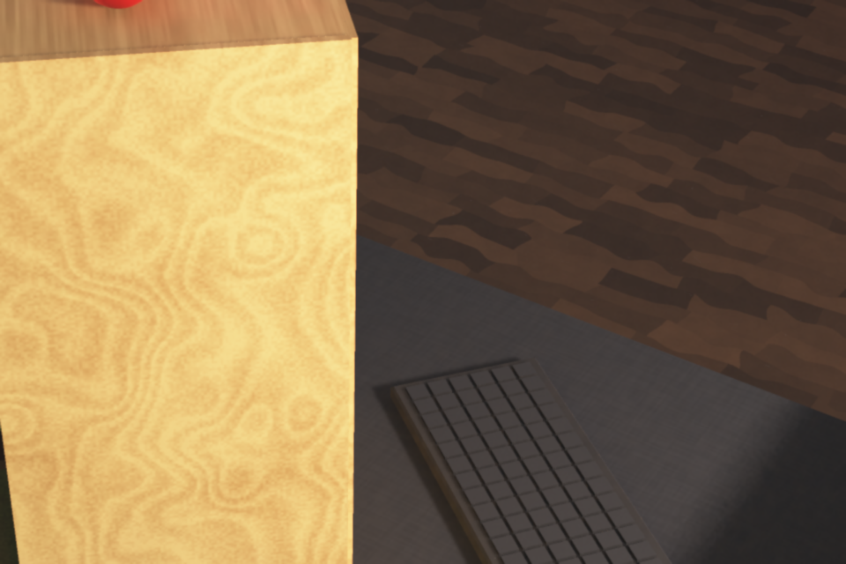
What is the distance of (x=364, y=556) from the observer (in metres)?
1.40

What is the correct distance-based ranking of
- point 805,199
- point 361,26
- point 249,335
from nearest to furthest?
point 249,335
point 805,199
point 361,26

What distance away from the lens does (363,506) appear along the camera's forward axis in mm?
1442

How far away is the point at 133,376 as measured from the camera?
3.575 feet

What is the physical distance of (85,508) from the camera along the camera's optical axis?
1141 mm

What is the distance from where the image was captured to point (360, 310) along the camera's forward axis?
164.8 centimetres

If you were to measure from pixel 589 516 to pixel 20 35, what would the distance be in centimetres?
63.0

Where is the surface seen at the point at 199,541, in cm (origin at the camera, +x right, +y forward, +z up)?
(-14.1, 117.5, -16.4)

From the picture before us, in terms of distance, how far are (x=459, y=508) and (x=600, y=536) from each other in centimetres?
11.0

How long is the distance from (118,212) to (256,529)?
25.7cm

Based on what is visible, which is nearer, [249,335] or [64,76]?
[64,76]

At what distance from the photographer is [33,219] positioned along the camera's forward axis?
101.4cm

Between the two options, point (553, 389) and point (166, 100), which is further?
point (553, 389)

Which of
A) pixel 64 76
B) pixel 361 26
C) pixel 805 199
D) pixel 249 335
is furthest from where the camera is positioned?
pixel 361 26

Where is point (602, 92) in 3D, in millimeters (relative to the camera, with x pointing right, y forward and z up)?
(374, 3878, 396)

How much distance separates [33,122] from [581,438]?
646 mm

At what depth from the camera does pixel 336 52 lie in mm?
990

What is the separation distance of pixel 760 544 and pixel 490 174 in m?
2.23

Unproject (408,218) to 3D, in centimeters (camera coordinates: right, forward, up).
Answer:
(-2.7, 347.0, 11.7)

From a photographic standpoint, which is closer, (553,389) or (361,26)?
(553,389)

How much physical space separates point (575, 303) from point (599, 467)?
181.1 centimetres

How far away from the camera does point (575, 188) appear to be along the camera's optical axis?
3574 mm

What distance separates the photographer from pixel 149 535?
3.819 ft
